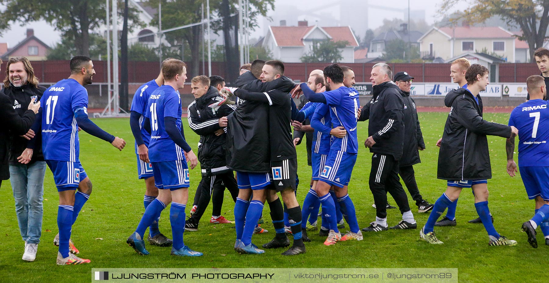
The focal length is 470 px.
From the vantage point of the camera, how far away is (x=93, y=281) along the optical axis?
4316 millimetres

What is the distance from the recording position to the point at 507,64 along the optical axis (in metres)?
36.9

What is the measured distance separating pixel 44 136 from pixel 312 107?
3.11 m

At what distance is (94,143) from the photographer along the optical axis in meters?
15.4

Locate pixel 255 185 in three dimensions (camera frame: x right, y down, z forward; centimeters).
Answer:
(-20, 47, 505)

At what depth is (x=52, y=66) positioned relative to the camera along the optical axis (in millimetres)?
36062

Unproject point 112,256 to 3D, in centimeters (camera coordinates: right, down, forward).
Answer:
(-173, 123, 505)

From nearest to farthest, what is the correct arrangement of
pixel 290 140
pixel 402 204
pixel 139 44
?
pixel 290 140 → pixel 402 204 → pixel 139 44

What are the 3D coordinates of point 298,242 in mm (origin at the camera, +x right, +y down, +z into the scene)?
(260, 1082, 5078)

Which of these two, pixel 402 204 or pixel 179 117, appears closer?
pixel 179 117

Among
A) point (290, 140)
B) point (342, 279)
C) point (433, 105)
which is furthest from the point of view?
point (433, 105)

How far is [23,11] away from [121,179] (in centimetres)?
3521

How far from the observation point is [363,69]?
121 ft

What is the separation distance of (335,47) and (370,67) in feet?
54.3

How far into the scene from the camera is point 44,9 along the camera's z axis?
37281 mm

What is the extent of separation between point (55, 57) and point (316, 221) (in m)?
45.8

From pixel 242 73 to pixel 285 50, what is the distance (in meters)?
61.9

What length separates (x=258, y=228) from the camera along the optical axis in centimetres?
612

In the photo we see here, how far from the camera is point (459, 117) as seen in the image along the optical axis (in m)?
5.20

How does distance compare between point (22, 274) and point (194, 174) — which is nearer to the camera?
point (22, 274)

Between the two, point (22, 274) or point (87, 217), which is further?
point (87, 217)

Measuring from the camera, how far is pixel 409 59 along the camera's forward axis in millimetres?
58500

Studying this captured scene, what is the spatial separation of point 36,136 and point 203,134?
1.91 m
